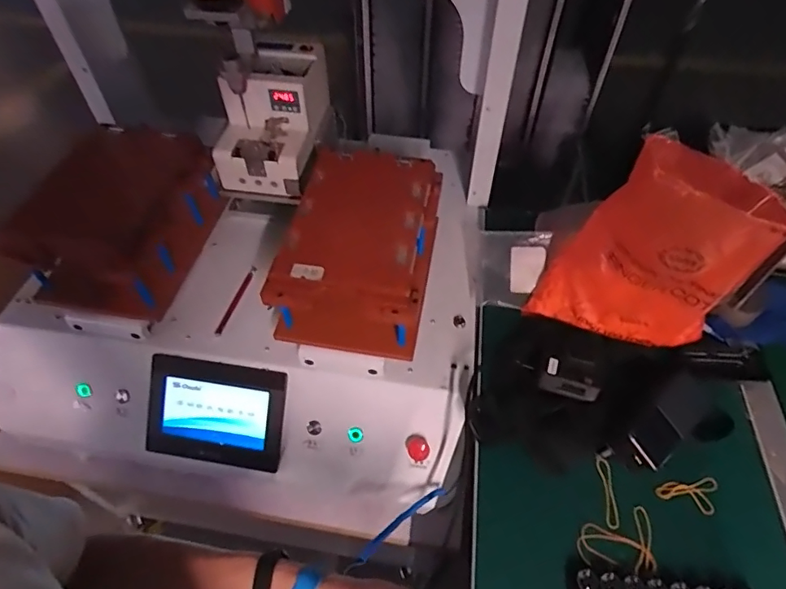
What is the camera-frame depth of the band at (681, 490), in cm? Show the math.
Opposite edges: (654, 492), (709, 499)
True size across the line of sight ≈ 6.6 cm
Size in the image = √((709 - 654)² + (499 - 492)²) = 55 px
Focal length ≈ 500 px
Distance from the camera = focal length · true size / size in the image = 500 · 6.6 / 55 = 60.0 cm
